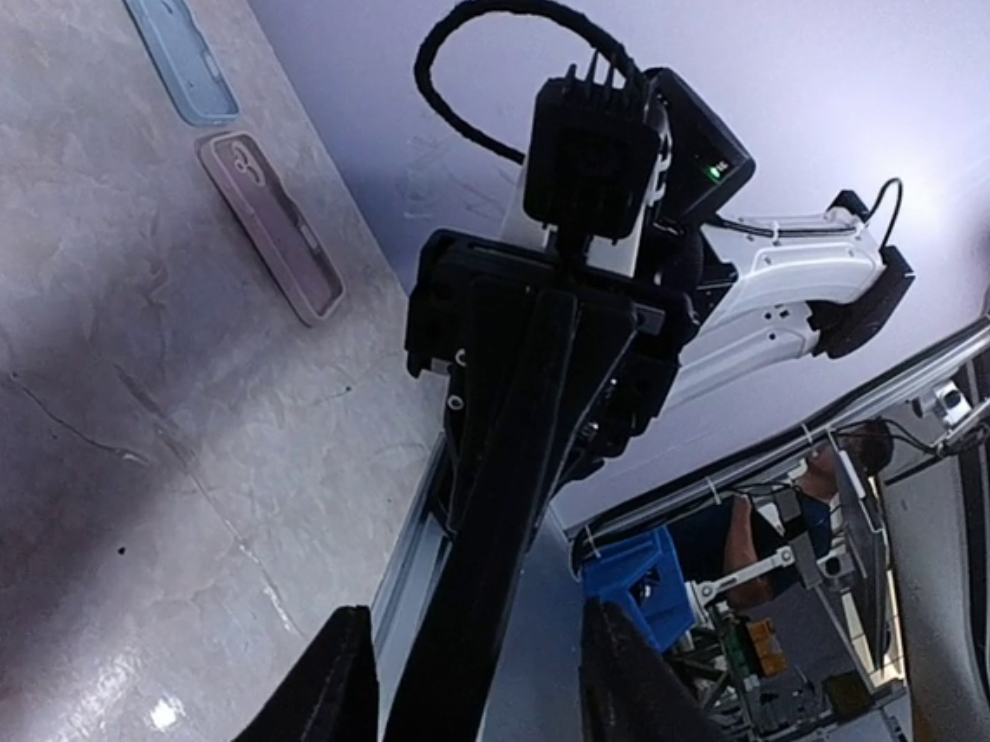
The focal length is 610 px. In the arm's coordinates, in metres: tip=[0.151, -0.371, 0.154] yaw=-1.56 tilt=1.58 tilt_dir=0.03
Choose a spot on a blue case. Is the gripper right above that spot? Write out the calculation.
Blue case: at (188, 70)
Where the gripper would land: (46, 723)
Offset right in the image ≈ -0.183 m (as if seen from straight overhead; perspective puts the point's pixel right of the landing spot)
Offset up in the image ≈ 0.367 m
Image right, in the arm's axes = (cos(yaw), sin(yaw)) = (cos(-1.56), sin(-1.56)) = (0.011, -1.000)
Image up, in the arm's axes = (-sin(yaw), cos(yaw)) = (1.000, 0.011)
Move = offset right × image right + offset up × image up = -0.183 × (0.011, -1.000) + 0.367 × (1.000, 0.011) = (0.365, 0.187) m
Goal = tip + move = (0.151, -0.371) + (0.365, 0.187) = (0.516, -0.184) m
Length of the move = √(0.365² + 0.187²) = 0.410 m
Lined up (within 0.02 m)? 0.410 ≥ 0.02, so no
